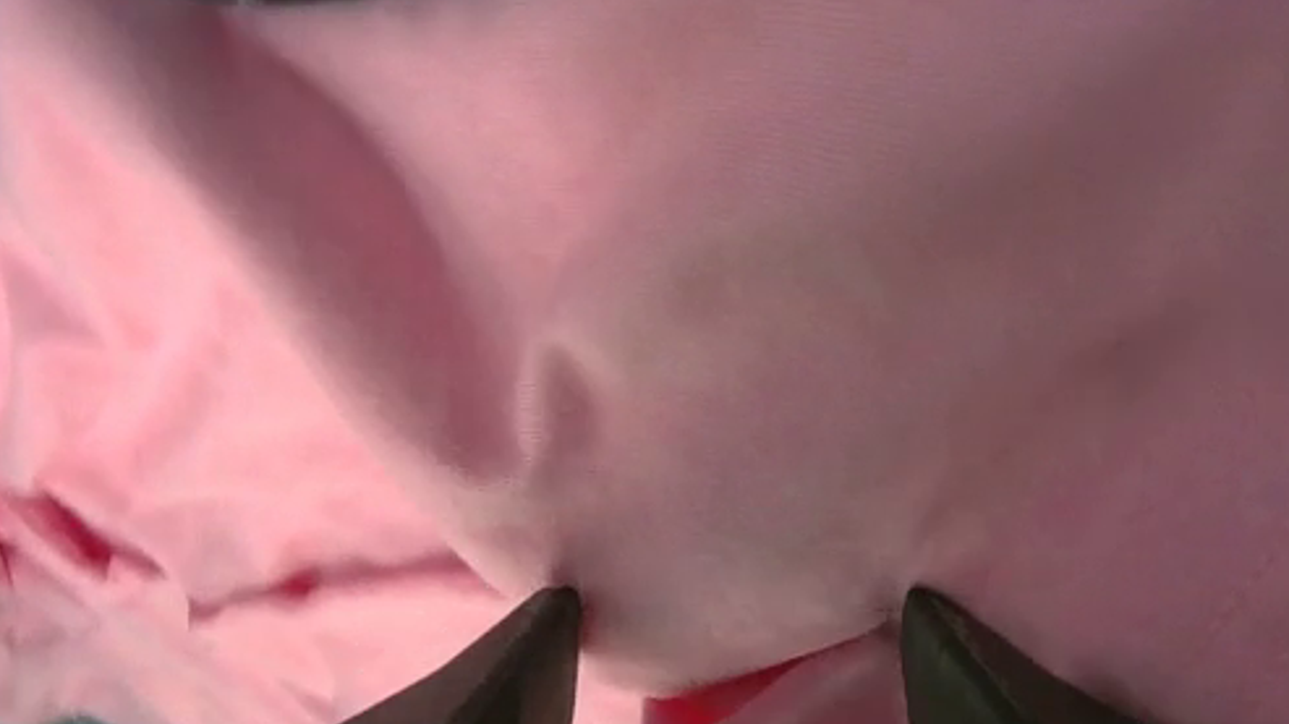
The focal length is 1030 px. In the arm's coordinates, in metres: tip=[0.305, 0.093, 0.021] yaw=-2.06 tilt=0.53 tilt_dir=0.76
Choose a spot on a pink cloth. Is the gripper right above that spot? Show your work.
Pink cloth: pixel (1057, 231)
Spot straight below the gripper: (738, 609)
Error right in the picture ≈ 0.033 m
Error up in the picture ≈ 0.065 m
Picture right, in the arm's axes = (cos(yaw), sin(yaw)) = (cos(-2.06), sin(-2.06)) = (-0.470, -0.883)
Picture up, in the arm's axes = (-sin(yaw), cos(yaw)) = (0.883, -0.470)
Move = error right · picture right + error up · picture up = 0.033 · (-0.470, -0.883) + 0.065 · (0.883, -0.470) = (0.042, -0.060) m
Target = tip + move = (0.305, 0.093) + (0.042, -0.060) = (0.347, 0.033) m
Distance to move = √(0.042² + (-0.060)²) = 0.073 m
Lined up (within 0.02 m)? 0.073 ≥ 0.02, so no
